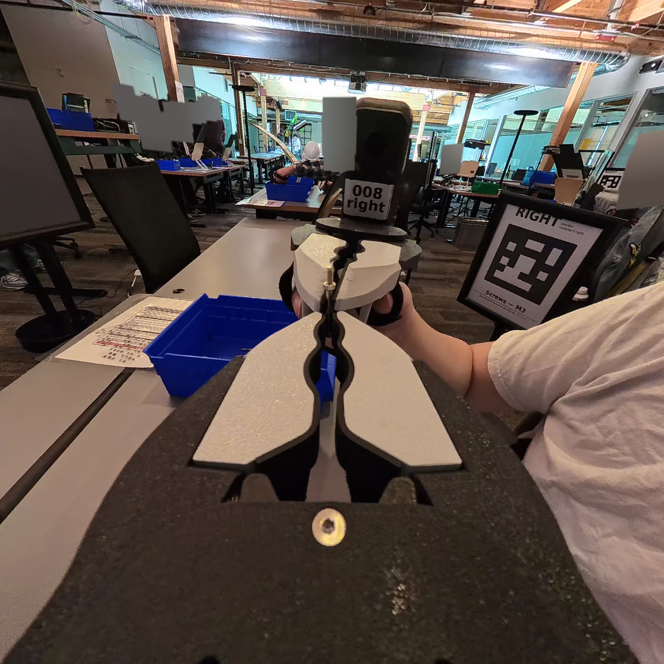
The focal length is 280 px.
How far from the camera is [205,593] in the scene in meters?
0.042

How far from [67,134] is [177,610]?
2490 mm

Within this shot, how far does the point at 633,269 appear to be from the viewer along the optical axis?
1.202 meters

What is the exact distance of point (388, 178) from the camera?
21.4cm

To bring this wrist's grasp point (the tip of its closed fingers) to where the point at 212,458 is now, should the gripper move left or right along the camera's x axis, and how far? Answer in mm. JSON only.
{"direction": "left", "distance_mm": 27}

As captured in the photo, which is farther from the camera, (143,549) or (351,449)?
(351,449)

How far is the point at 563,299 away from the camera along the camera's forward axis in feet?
2.092

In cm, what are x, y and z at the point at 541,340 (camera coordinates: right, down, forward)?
(26.3, 1.0, 35.1)

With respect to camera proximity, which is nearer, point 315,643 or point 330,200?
point 315,643

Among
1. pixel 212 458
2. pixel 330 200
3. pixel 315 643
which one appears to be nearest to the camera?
pixel 315 643

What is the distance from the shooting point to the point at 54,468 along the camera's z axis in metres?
0.363

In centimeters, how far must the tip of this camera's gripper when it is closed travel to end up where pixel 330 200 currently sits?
134.4

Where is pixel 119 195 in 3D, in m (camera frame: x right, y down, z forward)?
(-0.780, -0.503, 1.025)

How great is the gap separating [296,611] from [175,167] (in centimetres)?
466.7

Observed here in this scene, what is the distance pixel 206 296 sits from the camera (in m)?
0.592

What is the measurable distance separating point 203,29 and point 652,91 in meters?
7.544

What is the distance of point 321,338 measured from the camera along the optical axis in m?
0.114

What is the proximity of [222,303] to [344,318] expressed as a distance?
539 millimetres

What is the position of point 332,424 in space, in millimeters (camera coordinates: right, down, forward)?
(1, 152, 458)

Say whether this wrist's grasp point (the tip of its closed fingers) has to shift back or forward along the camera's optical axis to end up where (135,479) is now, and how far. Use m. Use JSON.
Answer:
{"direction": "back", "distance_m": 0.085}

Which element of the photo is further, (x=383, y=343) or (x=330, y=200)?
(x=330, y=200)

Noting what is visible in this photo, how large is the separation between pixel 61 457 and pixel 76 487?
59 millimetres

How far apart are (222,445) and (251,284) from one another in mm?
928

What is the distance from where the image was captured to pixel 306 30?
423.5 cm

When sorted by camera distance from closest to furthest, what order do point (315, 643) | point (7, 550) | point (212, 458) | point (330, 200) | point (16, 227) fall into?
point (315, 643) → point (212, 458) → point (7, 550) → point (16, 227) → point (330, 200)

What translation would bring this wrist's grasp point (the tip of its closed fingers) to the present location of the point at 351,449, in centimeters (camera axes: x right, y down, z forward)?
(0.6, 3.8, -7.4)

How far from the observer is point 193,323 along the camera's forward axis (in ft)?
1.790
